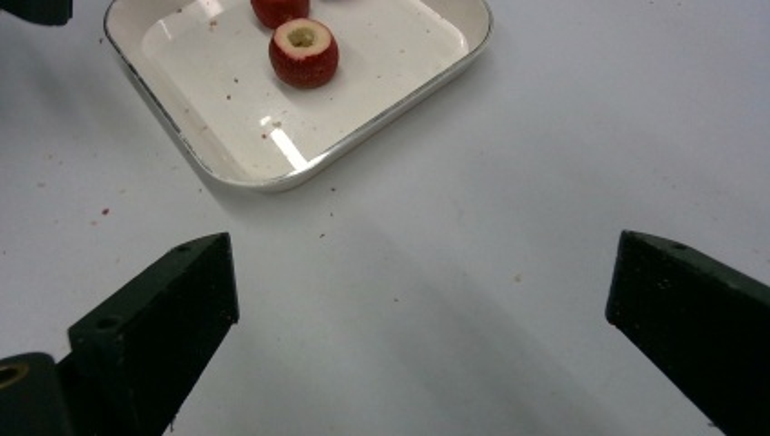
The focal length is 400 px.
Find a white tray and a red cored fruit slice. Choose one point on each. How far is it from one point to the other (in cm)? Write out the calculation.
White tray: pixel (266, 131), depth ≈ 17.8 cm
Red cored fruit slice: pixel (304, 44), depth ≈ 18.3 cm
Offset in the image plane ≈ 4.5 cm
Depth offset = 18.3 − 17.8 = 0.5 cm
Distance = √(offset in the image plane² + depth offset²) = √(4.5² + 0.5²) = 4.5 cm
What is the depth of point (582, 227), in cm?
15.7
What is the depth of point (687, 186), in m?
0.163
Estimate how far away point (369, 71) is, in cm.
19.1
